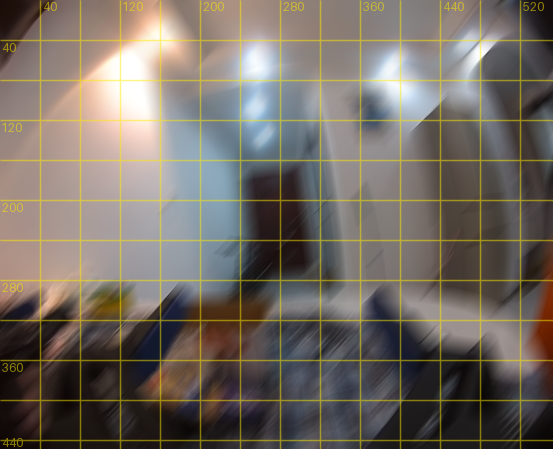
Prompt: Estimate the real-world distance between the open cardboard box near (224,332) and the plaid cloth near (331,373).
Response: 15.9 centimeters.

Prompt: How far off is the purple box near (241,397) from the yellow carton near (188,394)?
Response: 6.2 centimeters.

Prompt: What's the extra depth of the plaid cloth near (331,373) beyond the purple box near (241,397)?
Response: 5.0 centimeters.

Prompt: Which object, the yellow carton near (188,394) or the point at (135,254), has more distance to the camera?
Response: The point at (135,254).

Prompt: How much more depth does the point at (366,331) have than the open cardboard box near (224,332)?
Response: 5.1 centimeters.

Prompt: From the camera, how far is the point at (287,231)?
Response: 428.3 centimeters.

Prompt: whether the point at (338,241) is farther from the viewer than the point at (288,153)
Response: No.

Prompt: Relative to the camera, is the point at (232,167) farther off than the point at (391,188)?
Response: Yes.

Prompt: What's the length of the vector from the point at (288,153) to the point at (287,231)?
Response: 159.2 centimeters.

